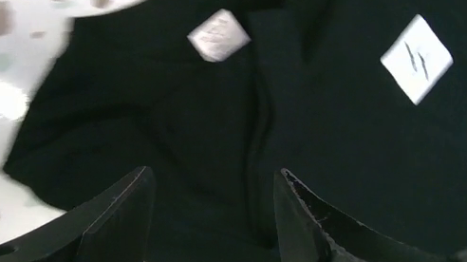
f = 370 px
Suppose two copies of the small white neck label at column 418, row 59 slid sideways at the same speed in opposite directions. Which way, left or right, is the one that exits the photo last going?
Left.
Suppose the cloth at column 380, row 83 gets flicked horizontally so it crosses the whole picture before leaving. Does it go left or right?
Left.
